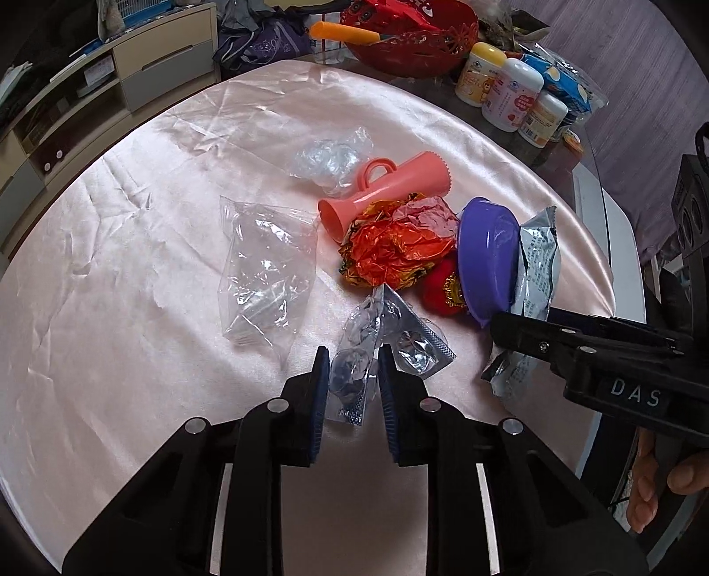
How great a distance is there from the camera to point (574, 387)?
0.071m

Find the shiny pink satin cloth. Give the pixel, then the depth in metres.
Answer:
(132, 265), 0.138 metres

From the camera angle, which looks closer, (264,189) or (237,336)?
(237,336)

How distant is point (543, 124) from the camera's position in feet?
0.872

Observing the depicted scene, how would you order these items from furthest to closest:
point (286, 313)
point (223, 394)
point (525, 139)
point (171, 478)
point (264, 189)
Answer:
point (525, 139), point (264, 189), point (286, 313), point (223, 394), point (171, 478)

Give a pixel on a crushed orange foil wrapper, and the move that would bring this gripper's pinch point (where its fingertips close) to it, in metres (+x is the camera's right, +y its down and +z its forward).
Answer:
[394,247], offset (0.018, -0.052, -0.007)

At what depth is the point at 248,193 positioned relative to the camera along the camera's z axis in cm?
17.5

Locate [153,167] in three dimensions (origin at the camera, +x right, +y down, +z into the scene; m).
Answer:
(-0.179, -0.104, 0.177)

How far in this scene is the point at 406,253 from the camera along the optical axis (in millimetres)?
121

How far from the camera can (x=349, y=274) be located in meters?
0.140

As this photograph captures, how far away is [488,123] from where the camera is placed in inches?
11.87

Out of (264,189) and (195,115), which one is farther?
(195,115)

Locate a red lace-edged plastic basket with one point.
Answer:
(411, 48)

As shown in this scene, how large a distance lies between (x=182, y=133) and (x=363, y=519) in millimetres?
337

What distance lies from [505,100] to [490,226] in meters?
0.278

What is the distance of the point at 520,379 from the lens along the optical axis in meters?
0.135

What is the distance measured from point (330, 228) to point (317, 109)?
0.155 meters

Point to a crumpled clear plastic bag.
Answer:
(265, 275)

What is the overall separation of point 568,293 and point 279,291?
228 millimetres

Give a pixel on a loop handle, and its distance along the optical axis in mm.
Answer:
(364, 174), 158 mm

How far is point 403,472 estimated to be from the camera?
116mm

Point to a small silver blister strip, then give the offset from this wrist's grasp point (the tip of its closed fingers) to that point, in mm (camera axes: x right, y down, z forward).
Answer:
(354, 354), offset (0, -4, -13)

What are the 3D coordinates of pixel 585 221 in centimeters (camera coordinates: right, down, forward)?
(53.7, -15.0, 45.6)
